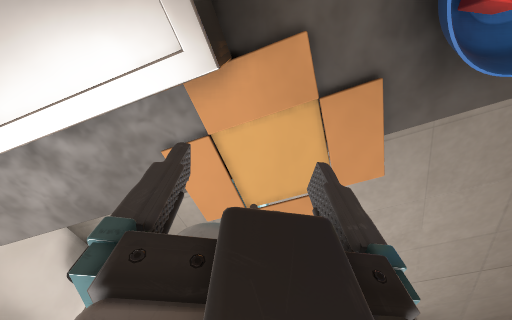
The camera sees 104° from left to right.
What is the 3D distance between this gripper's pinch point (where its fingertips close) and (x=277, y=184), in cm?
15.1

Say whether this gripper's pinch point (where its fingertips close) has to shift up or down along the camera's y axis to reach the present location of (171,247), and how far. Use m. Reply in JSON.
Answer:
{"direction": "down", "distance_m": 0.022}

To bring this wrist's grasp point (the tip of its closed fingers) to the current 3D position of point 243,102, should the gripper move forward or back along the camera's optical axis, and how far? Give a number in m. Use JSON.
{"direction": "forward", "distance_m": 0.075}

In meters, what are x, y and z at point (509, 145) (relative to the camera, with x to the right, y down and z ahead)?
(1.595, -0.091, 1.273)

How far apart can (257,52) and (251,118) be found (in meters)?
0.070

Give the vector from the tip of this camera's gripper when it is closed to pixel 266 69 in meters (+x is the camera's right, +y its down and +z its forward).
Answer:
(0.014, -0.103, 0.057)

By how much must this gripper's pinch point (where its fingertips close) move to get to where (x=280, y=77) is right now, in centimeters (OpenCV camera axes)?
(2.9, -9.6, 6.1)

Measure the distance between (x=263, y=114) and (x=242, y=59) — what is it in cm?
6.3

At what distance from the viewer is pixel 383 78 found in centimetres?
23.1

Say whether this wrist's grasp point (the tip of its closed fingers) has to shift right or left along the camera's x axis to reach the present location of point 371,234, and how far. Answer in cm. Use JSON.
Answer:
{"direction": "right", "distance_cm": 5.8}

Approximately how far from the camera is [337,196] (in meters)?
0.121

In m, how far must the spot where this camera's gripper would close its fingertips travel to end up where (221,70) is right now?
0.122

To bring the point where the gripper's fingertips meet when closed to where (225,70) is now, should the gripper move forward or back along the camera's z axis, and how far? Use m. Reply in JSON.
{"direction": "forward", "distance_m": 0.057}

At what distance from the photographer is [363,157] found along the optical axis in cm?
27.2

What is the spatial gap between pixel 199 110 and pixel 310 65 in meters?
0.133

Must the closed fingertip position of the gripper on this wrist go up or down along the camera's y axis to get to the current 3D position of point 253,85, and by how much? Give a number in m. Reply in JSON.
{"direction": "up", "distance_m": 0.089}

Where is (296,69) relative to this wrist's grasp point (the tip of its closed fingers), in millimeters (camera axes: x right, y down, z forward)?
(46, -103, 57)

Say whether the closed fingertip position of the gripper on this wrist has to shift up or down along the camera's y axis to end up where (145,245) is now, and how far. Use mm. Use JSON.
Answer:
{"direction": "down", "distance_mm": 21}

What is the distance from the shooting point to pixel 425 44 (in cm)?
21.4

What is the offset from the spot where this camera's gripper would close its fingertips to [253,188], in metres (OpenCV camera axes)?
(-0.001, 0.037, 0.147)
